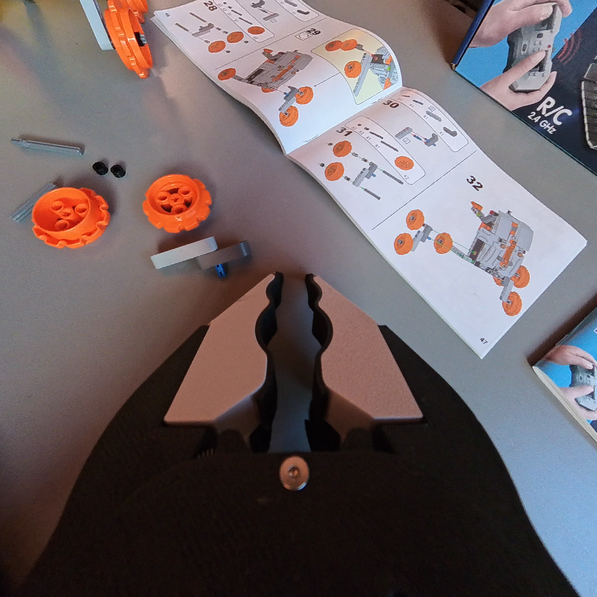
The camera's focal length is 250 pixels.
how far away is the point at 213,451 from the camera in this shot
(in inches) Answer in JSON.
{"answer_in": 2.5}
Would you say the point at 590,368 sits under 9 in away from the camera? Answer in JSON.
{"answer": true}
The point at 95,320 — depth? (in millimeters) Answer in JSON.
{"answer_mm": 141}
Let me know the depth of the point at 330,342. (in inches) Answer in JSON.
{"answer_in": 3.4}
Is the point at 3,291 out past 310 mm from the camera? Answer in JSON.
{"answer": false}
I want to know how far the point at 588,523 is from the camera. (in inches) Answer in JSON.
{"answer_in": 5.0}
